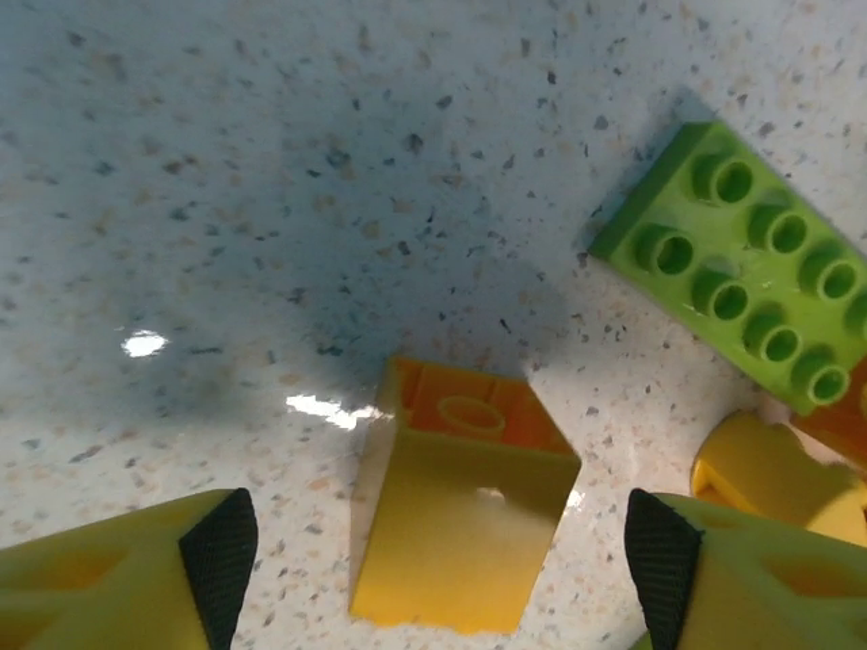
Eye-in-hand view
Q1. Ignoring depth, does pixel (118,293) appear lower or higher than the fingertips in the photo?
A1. higher

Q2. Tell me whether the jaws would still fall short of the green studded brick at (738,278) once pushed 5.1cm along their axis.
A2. no

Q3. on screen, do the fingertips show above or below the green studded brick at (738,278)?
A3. below

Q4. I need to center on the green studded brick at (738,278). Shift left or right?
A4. right

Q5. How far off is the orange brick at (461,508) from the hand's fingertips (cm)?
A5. 1cm

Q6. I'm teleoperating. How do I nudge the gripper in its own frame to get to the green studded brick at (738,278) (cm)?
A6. 6cm to the right, then 3cm up, then 3cm forward

